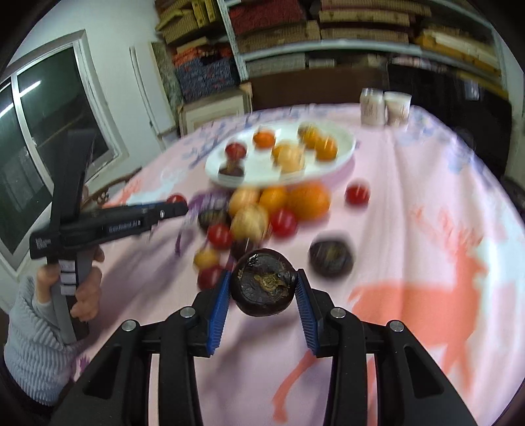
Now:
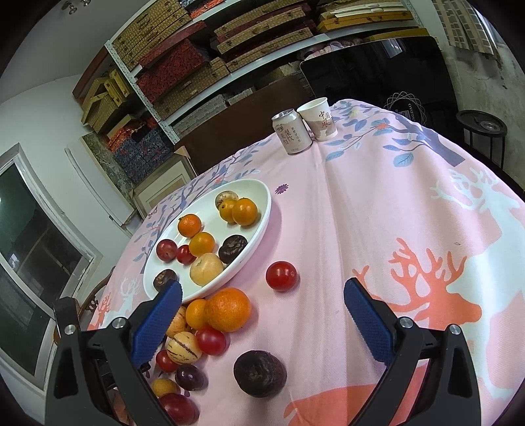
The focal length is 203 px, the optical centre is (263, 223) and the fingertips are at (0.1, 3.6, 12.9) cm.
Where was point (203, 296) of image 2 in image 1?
[283, 188]
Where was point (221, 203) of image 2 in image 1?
[306, 129]
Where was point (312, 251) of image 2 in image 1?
[381, 190]
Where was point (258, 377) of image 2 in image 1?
[336, 253]
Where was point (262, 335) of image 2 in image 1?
[331, 232]
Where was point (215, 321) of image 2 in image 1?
[297, 204]
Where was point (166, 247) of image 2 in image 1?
[237, 148]
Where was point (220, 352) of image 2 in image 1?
[287, 236]
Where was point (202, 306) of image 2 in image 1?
[282, 193]
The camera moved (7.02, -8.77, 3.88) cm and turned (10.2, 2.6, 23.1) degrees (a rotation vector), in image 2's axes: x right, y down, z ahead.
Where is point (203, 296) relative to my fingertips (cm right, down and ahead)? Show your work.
In image 1: (283, 188)
Lens distortion: too large to triangulate
Depth by eye ≈ 21.1 cm
Right of the camera ≈ -6.8 cm
Down from the camera ≈ 8.2 cm
Offset = (right, down, depth) − fingertips = (-6.8, 8.2, 21.1) − (0.1, 3.6, 12.9) = (-6.9, 4.6, 8.2) cm
If I closed now, would that point be between the fingertips? no
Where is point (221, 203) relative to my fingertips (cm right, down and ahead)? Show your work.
In image 1: (306, 129)
Lens distortion: small
Corrected for the turn = (306, 129) rotated by (-10.2, -2.6, -23.1) degrees = (264, 163)
Parallax in x = 264 − 221 = 43 px
Pixels from centre = 264 − 263 = 1 px
Depth = (focal length × move right − pixels from centre × move ahead) ÷ parallax = (203 × 7.02 − 1 × 3.88) ÷ 43 = (1425.06 − 3.88) ÷ 43 = 1421.18 ÷ 43 = 33.1 cm
Right of the camera ≈ -7.1 cm
Down from the camera ≈ -3.5 cm
Offset = (right, down, depth) − fingertips = (-7.1, -3.5, 33.1) − (0.1, 3.6, 12.9) = (-7.2, -7.1, 20.2) cm
If I closed now, would that point be between the fingertips? no
